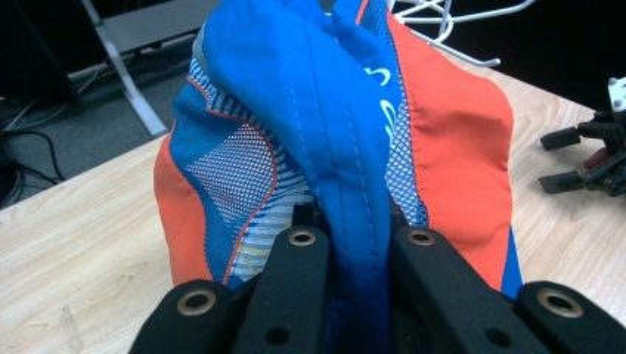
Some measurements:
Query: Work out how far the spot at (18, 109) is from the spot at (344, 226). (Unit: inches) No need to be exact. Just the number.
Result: 84
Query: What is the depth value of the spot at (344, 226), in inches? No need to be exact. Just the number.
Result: 3
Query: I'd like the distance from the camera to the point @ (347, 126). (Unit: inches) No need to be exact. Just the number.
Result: 3
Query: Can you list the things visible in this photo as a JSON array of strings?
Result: ["blue and orange fabric item with mesh panels", "black gripper fingers", "light wood tabletop", "white wire object", "black mechanical claw at the right edge", "dark cables on the floor", "grey carpet", "metal leg or frame"]
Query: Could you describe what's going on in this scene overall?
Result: A black gripper is pinching a piece of blue and orange fabric with patterned mesh panels above a light wood table. A white wire object sits behind it, and part of another black mechanical claw shows at the right edge. In the background there is a grey carpeted floor with dark cables and a metal leg or frame.
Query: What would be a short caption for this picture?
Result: Gripper holding colorful fabric over a table
